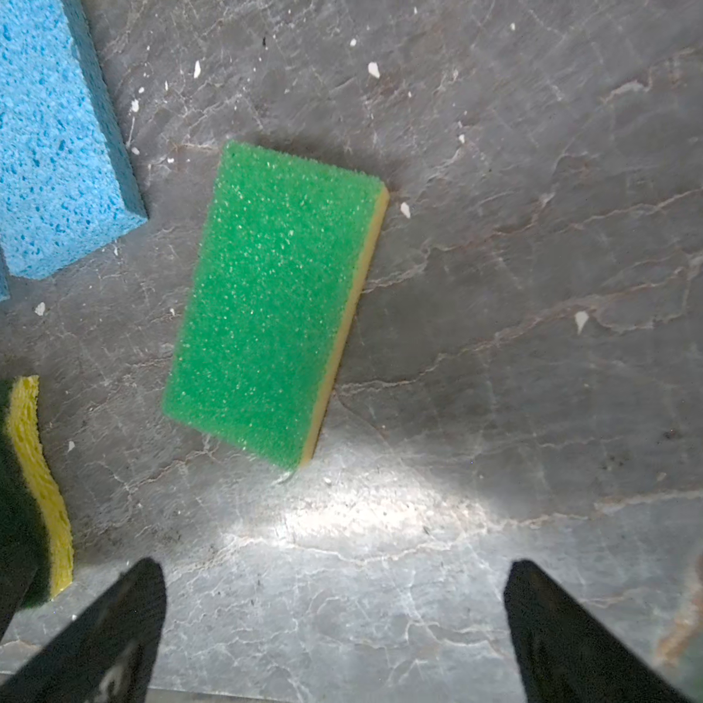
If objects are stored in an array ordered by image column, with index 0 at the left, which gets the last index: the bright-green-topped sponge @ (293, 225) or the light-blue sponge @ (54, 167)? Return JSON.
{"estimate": "the bright-green-topped sponge"}

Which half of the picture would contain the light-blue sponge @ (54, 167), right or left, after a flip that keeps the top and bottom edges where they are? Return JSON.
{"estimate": "right"}

